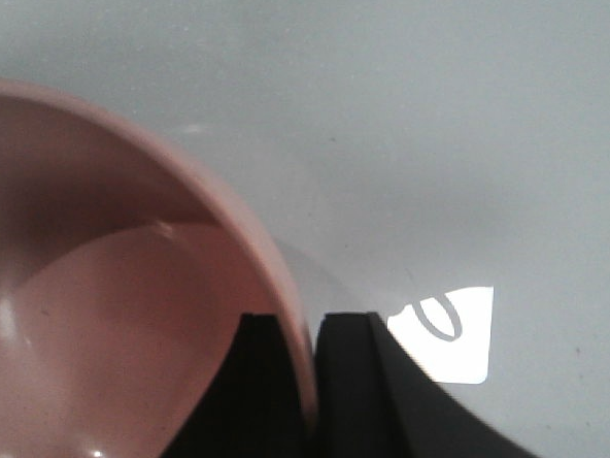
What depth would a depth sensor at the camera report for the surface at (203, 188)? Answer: 174 millimetres
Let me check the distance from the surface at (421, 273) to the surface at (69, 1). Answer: 161 millimetres
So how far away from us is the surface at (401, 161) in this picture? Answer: 181 millimetres
